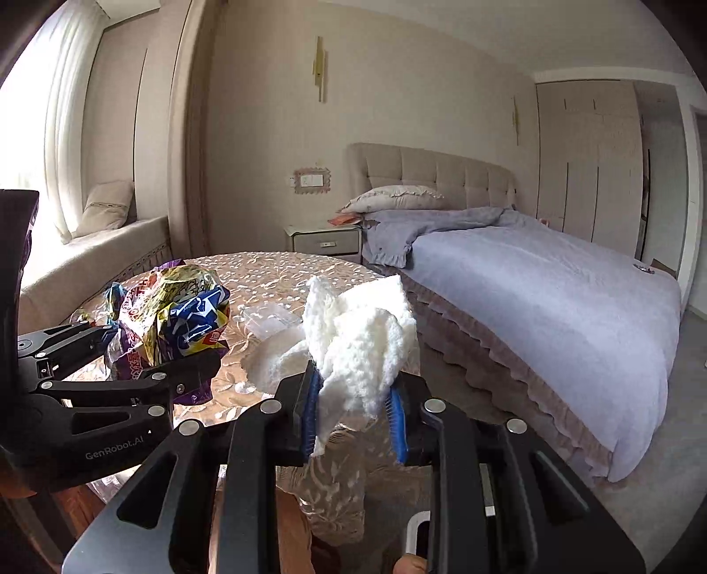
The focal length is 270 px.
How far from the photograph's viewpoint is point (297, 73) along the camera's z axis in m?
1.487

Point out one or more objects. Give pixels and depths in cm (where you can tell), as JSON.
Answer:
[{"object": "clear plastic box", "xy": [267, 320]}, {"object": "wrapper", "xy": [175, 316], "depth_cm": 11.2}, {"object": "bed", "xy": [553, 292], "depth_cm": 64.4}]

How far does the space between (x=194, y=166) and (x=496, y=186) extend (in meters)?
2.596

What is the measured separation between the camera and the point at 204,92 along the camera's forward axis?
1233mm

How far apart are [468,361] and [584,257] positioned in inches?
35.19

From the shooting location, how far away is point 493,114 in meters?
2.116

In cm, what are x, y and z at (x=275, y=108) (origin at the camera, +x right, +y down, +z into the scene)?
(-54.9, -129.1, 155.3)

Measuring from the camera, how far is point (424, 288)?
1.199 m

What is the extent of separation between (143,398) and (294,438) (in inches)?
2.96

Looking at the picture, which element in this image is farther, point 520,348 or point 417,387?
point 520,348

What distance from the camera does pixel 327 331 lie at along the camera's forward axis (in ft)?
0.352

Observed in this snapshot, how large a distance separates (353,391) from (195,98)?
5.680 ft

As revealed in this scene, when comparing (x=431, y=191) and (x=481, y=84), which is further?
(x=481, y=84)

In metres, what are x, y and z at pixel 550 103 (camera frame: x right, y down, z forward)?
(2.464, -2.330, 2.079)

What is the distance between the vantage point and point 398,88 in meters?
1.764

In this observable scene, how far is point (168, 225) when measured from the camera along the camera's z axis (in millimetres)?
1193

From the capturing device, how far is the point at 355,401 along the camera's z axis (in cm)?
9.2

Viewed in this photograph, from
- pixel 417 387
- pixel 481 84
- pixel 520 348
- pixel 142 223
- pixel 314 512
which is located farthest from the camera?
pixel 481 84
